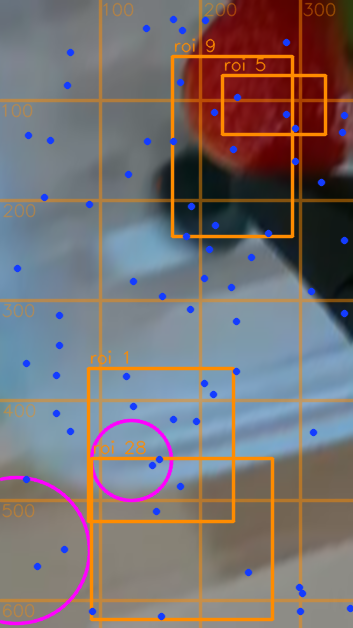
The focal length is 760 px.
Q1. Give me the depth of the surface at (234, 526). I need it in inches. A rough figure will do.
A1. 8 in

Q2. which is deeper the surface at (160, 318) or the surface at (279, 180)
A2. The surface at (160, 318)

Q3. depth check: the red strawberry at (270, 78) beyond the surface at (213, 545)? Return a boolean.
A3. False

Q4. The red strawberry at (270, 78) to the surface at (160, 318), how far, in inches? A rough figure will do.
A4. 4 in

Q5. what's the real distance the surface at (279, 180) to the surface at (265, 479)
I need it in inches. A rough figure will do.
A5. 5 in

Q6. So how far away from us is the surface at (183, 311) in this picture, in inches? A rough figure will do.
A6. 7 in

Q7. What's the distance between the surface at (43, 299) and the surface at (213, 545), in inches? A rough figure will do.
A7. 3 in

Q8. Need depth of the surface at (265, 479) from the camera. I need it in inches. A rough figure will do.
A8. 8 in

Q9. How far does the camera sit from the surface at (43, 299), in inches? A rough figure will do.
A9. 7 in

